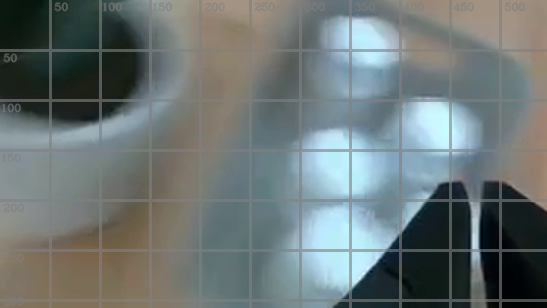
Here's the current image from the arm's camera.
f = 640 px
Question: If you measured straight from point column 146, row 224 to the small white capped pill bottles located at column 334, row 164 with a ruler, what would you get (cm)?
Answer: roughly 10.0 cm

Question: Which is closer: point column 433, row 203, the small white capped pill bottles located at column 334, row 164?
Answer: Point column 433, row 203 is closer to the camera.

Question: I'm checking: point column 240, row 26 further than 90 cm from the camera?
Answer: no

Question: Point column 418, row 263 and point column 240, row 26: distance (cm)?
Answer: I get 35.6 cm.

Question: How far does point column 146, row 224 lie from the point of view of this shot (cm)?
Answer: Depth: 32.4 cm.

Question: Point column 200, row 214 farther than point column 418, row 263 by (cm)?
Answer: My estimate is 25.8 cm.

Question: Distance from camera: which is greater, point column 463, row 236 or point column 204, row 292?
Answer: Point column 204, row 292, it's more distant.

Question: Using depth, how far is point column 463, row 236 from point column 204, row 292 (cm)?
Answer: It comes to 24.0 cm.

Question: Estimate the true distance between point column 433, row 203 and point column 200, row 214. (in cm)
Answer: It's about 24.6 cm.

